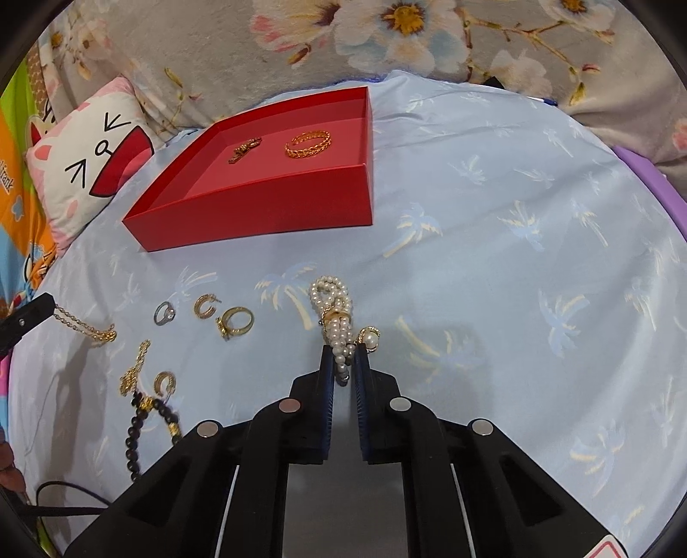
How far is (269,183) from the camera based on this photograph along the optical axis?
0.160 metres

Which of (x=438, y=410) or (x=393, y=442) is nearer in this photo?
(x=393, y=442)

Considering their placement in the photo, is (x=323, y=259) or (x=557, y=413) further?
(x=323, y=259)

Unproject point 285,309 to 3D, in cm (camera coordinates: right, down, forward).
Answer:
(-3.6, 1.2, 15.6)

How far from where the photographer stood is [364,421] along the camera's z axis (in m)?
0.074

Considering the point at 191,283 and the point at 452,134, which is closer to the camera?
the point at 191,283

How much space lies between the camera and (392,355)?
0.129 metres

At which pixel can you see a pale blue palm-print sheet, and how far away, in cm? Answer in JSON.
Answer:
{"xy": [493, 265], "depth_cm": 14.8}

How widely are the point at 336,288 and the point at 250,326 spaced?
0.185 feet

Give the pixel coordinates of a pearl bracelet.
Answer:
(332, 307)

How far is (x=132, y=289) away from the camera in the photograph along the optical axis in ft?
0.649

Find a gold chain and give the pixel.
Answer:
(83,324)

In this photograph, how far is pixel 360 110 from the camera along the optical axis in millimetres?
307

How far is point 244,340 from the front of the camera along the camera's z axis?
147 mm

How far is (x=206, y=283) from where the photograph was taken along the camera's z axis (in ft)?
0.596

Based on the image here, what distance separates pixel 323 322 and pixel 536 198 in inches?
8.06

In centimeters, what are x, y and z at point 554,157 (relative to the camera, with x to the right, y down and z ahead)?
(25.1, -15.8, 21.6)

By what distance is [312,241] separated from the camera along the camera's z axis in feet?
0.615

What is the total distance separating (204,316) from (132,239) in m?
0.216

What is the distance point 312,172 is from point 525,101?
36.4 cm
